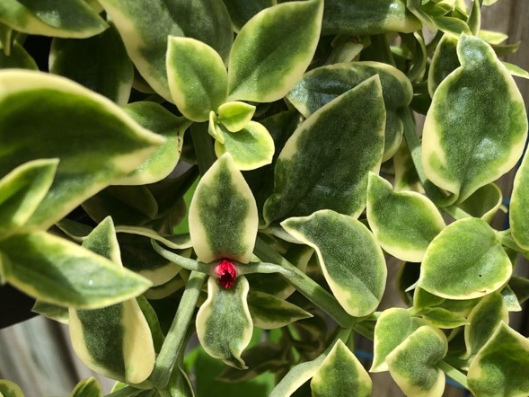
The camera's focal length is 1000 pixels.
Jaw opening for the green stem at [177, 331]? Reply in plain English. Just about 0.4cm.
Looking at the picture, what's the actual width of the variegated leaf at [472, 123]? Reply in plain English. About 1.9cm, judging by the image.
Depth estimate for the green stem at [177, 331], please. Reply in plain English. Estimated at 19.3cm.
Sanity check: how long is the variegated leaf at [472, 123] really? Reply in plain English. It comes to about 3.1cm.
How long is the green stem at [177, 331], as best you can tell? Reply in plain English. I'd put the green stem at [177, 331] at 2.3cm.
